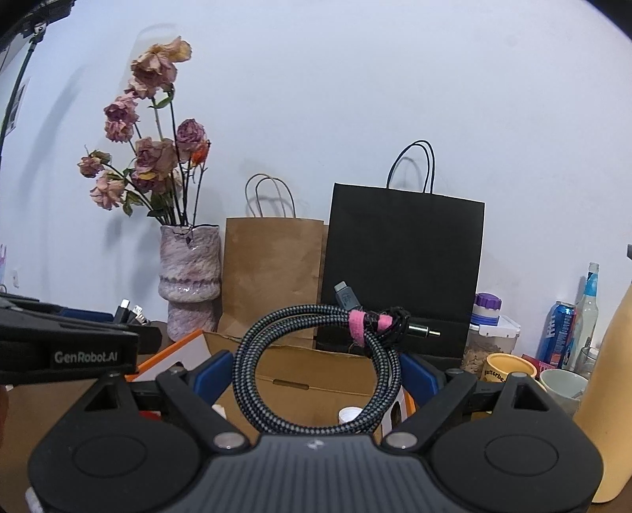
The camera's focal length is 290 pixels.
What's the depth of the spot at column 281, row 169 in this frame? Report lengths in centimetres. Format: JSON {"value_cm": 57.0}
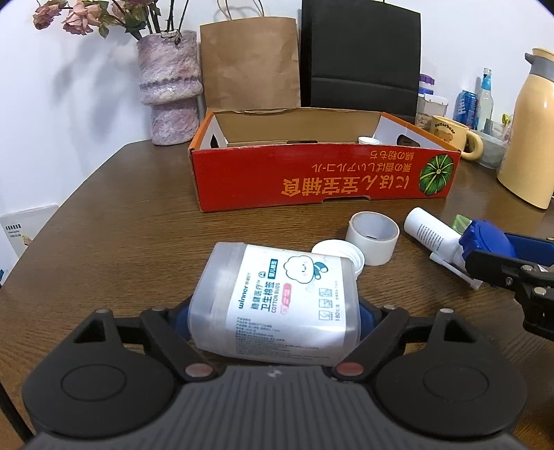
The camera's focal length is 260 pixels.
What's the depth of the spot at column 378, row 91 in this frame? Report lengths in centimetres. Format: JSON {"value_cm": 46.1}
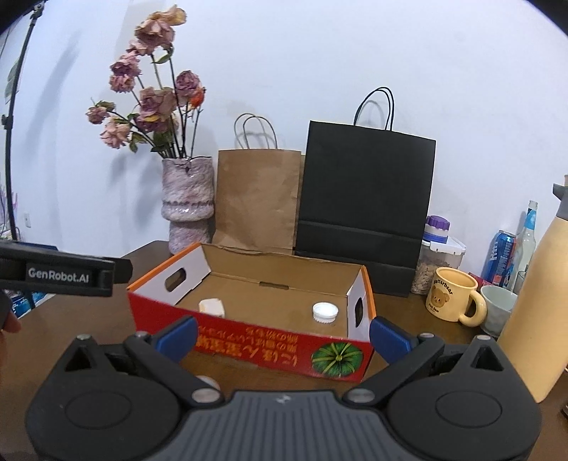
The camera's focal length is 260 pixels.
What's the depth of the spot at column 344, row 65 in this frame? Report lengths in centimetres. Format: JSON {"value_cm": 48.7}
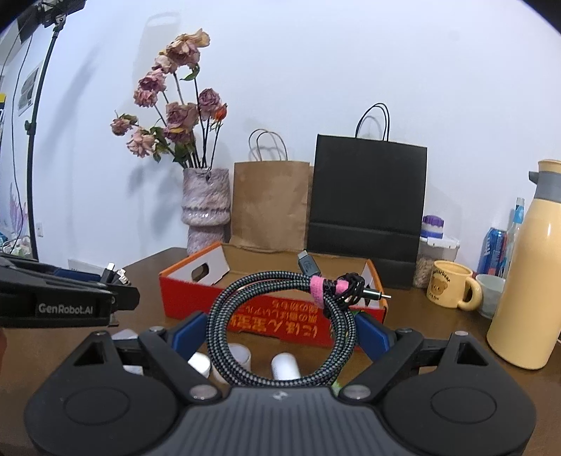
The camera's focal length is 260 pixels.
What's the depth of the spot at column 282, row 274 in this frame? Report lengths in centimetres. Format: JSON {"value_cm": 15.9}
